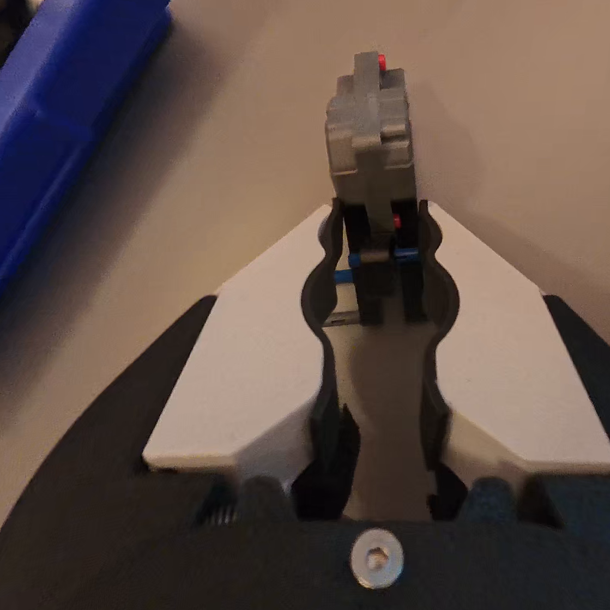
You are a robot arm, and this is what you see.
**Give the 3D distance separating the surface at x=91, y=182 and the surface at x=430, y=272. Roughly is fine.**
About 16 centimetres.

**Please determine whether the surface at x=91, y=182 is closer to the camera than the surface at x=326, y=402. (Y/N)**
N.

**Kindly provide the distance between the surface at x=569, y=39 and the surface at x=223, y=194. Roughly is fine.**
About 14 centimetres.

**Depth of the surface at x=430, y=272 from the viewer? Roughly is fine.**
About 10 centimetres.

**Find the distance between the surface at x=488, y=466 and the camera. Roughly is fine.**
About 7 centimetres.

**which one closer to camera, the surface at x=514, y=109 or the surface at x=223, y=194?**
The surface at x=514, y=109.

**So how far away from us is the surface at x=569, y=39 in this picture? Roughly is fine.**
About 14 centimetres.

